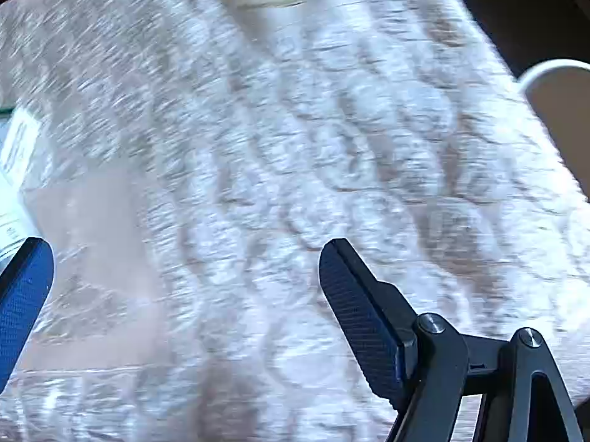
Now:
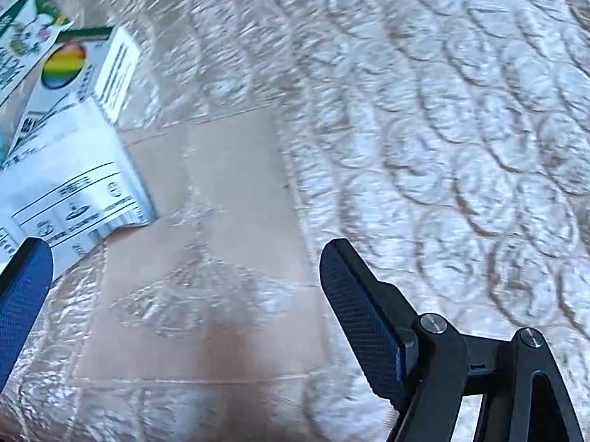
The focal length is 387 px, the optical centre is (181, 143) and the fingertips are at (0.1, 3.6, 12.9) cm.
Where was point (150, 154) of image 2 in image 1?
[45, 207]
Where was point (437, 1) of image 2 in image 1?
[279, 49]
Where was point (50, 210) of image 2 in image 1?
out of view
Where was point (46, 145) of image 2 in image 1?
out of view
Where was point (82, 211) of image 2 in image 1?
out of view
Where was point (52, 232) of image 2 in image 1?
out of view
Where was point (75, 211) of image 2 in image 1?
out of view
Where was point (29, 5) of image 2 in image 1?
out of view
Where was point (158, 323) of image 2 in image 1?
[44, 333]
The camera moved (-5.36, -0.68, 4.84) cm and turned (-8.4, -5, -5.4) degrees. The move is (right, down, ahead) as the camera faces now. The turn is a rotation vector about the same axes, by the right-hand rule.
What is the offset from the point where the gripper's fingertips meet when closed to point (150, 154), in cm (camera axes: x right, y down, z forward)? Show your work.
Match in image 1: (45, 207)
Lens distortion: too large to triangulate
Depth ≈ 19.8 cm
Right of the camera = (x − centre x) × depth / focal length = (150 − 181) × 19.8 / 387 = -1.6 cm
Down from the camera = (y − centre y) × depth / focal length = (154 − 143) × 19.8 / 387 = 0.6 cm
Offset = (right, down, depth) − fingertips = (-1.6, 0.6, 19.8) − (0.1, 3.6, 12.9) = (-1.7, -3.0, 6.9) cm
Between the fingers? no
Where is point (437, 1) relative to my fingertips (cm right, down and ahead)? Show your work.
Match in image 1: (279, 49)
Lens distortion: too large to triangulate
Depth ≈ 17.2 cm
Right of the camera ≈ 14.4 cm
Down from the camera ≈ -8.0 cm
Offset = (right, down, depth) − fingertips = (14.4, -8.0, 17.2) − (0.1, 3.6, 12.9) = (14.3, -11.6, 4.3) cm
Between the fingers? no
